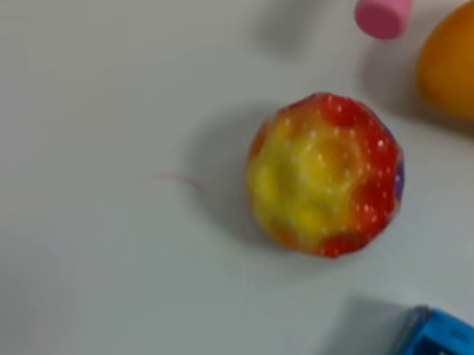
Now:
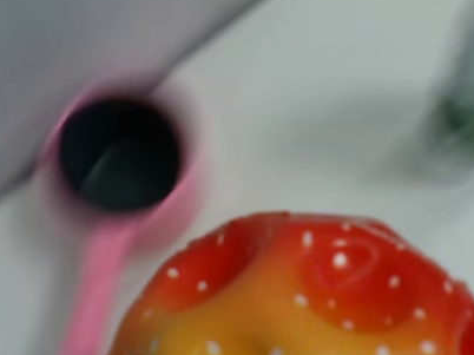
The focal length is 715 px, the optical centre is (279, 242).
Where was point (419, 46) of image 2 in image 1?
out of view
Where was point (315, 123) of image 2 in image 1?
out of view
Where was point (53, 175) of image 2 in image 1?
out of view
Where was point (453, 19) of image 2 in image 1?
out of view
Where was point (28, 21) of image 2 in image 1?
out of view
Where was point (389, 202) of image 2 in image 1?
out of view
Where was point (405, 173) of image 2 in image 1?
out of view
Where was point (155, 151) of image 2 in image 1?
out of view
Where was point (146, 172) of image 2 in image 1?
out of view
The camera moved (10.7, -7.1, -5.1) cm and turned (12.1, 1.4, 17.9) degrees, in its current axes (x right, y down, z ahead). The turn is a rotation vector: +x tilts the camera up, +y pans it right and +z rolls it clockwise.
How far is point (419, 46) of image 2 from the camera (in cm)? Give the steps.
Match in image 1: out of view, so can't triangulate
Depth ~ 41.6 cm
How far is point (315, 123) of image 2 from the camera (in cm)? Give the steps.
Match in image 1: out of view, so can't triangulate
Depth ~ 40.7 cm
